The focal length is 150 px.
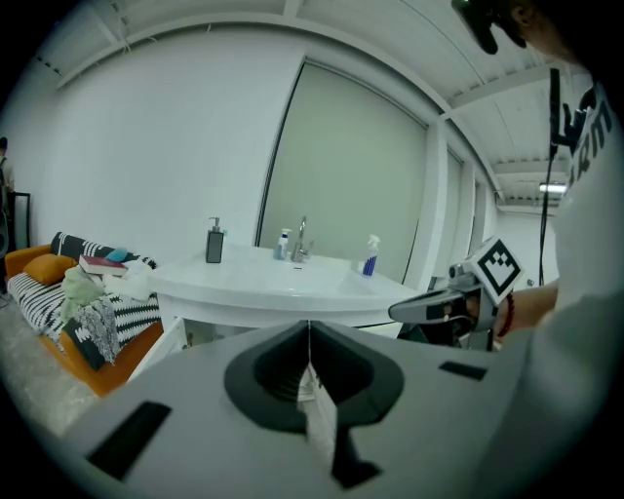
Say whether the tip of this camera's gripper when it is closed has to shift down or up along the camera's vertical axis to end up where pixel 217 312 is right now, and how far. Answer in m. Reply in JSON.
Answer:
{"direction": "down", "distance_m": 0.131}

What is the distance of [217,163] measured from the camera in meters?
0.68

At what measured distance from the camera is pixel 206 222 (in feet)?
2.36

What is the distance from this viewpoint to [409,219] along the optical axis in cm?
135.2

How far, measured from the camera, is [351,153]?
105.5cm

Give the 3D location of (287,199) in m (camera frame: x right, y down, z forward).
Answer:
(-0.172, -0.354, 1.004)

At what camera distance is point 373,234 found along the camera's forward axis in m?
1.25

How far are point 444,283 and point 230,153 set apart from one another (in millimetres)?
2751

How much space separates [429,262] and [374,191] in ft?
3.16

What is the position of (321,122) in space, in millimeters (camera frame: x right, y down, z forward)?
(78, -1002, 946)

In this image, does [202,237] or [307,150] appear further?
[307,150]

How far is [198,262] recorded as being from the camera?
49.7 cm

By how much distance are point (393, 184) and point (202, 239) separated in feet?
5.18

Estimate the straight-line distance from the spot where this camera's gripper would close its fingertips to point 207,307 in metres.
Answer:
0.41

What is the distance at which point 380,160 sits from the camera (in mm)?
1136

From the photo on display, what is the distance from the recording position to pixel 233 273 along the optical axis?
0.49 m

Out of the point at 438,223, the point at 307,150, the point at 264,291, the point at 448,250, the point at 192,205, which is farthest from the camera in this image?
the point at 448,250

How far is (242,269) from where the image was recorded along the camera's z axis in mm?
567

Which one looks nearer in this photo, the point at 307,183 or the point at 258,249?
the point at 258,249

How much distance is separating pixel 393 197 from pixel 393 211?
13.0 cm

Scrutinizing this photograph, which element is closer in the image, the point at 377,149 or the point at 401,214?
the point at 377,149

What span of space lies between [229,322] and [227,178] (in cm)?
73.0

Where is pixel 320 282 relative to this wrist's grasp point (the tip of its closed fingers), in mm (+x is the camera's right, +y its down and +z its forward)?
(39, 123, 657)

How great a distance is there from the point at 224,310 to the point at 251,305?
91 mm

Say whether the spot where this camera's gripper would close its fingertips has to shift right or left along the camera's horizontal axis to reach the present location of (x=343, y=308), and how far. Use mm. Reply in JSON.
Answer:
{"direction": "right", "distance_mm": 95}

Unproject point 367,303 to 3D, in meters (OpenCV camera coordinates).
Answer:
(0.189, 0.186, 0.465)

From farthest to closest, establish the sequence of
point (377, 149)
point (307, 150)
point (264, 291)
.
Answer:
point (377, 149)
point (307, 150)
point (264, 291)
